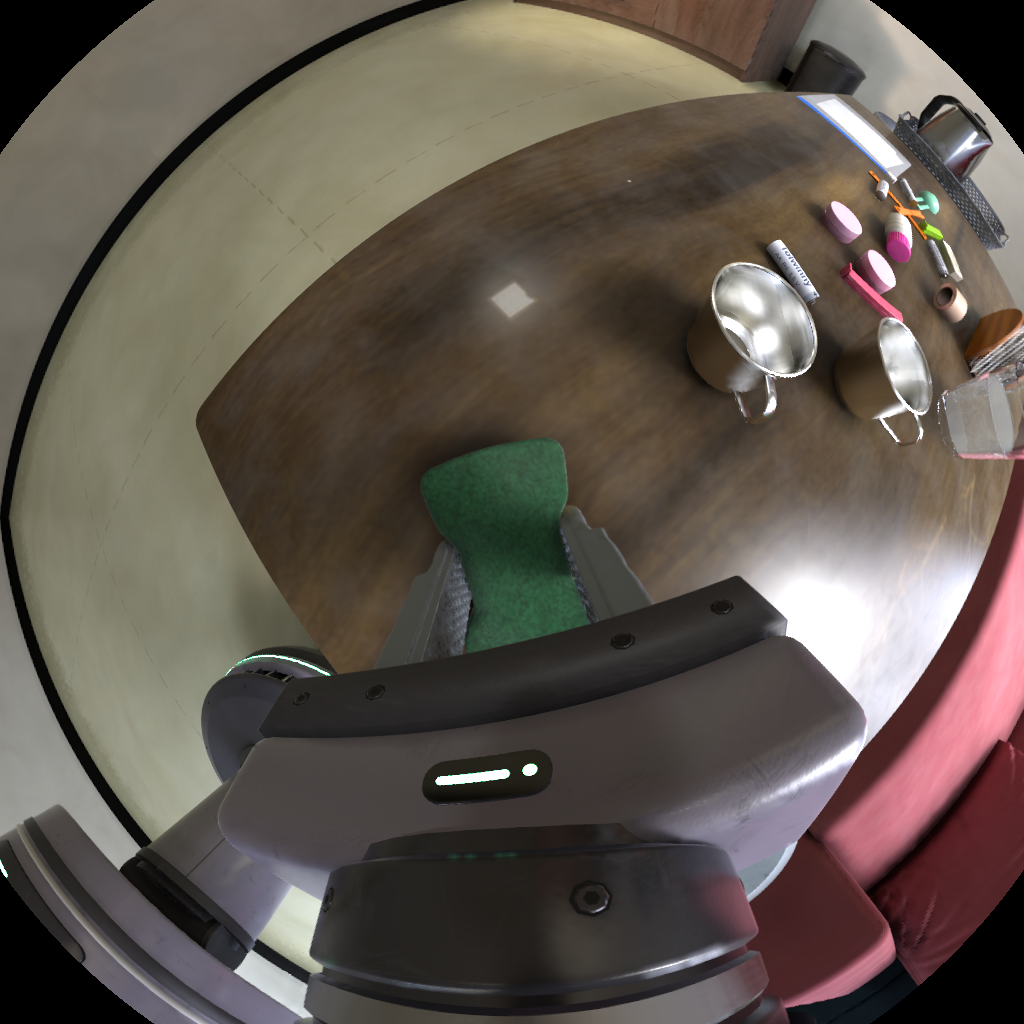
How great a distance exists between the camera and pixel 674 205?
7.23 inches

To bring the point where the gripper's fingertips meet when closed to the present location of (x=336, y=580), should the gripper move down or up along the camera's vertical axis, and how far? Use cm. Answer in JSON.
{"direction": "down", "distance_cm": 2.4}

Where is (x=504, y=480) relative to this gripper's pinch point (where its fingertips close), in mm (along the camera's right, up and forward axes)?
(-4, 29, -25)

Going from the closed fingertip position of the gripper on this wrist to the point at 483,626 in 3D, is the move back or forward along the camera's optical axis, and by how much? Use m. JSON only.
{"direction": "back", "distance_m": 0.023}

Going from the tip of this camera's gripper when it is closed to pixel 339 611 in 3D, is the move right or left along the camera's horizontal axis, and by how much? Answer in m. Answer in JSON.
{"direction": "left", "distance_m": 0.102}

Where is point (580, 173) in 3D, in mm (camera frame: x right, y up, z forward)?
(49, 240, 188)

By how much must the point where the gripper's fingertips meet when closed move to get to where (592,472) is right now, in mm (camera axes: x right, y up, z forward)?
(41, 36, 5)

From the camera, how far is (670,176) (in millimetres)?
183

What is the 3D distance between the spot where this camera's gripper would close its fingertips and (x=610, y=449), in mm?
70

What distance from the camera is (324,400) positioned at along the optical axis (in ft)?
0.66

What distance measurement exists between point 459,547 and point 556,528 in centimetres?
4.3

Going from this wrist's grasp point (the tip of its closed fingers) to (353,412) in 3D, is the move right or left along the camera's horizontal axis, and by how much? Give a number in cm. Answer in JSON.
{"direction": "left", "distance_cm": 9.2}

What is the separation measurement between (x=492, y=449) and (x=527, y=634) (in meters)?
0.08

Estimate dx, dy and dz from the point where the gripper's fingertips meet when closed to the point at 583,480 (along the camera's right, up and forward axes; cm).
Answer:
(3.6, 3.2, 0.5)

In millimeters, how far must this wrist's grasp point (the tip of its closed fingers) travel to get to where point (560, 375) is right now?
92

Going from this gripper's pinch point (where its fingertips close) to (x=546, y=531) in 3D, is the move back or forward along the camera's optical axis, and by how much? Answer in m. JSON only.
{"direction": "back", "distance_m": 0.024}

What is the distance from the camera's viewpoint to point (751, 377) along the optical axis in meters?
0.14

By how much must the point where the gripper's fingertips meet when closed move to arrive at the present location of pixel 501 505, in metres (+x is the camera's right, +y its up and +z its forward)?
(-0.005, 0.019, -0.025)

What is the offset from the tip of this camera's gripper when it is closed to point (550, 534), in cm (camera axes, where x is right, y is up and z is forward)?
(1.6, 0.6, -2.4)

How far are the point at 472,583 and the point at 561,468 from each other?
6.4cm
